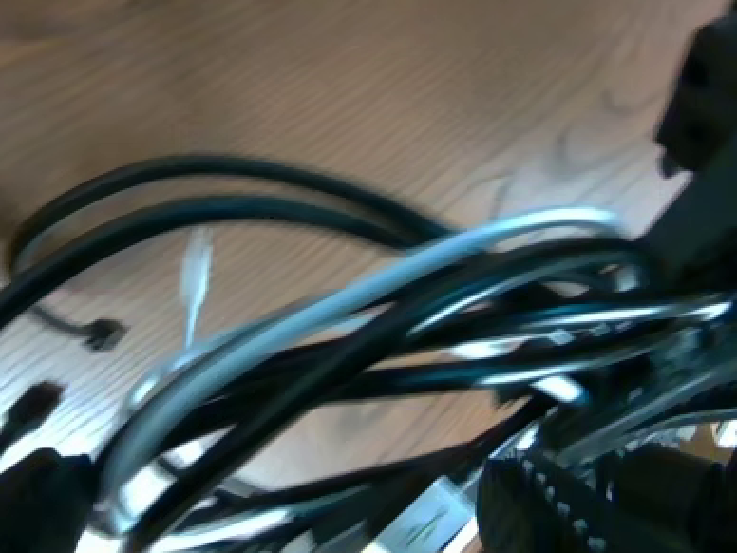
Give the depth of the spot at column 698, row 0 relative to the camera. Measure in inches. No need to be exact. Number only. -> 23
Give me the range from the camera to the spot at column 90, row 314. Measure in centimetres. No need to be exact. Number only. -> 23
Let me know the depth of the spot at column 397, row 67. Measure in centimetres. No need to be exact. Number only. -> 33
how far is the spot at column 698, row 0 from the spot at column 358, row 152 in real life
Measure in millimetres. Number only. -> 426
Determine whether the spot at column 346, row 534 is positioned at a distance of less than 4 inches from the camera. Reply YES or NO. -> NO
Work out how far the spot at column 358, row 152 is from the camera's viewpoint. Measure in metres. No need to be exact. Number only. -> 0.32
